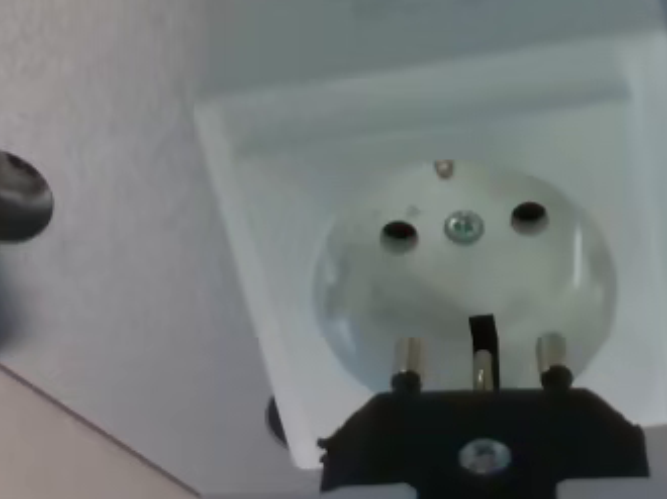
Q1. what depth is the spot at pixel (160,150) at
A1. 20.9 cm

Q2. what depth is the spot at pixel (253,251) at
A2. 16.2 cm

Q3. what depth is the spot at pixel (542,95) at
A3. 14.7 cm

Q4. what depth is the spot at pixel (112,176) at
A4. 21.3 cm

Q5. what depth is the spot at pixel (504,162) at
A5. 15.0 cm

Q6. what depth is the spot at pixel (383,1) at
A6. 17.2 cm

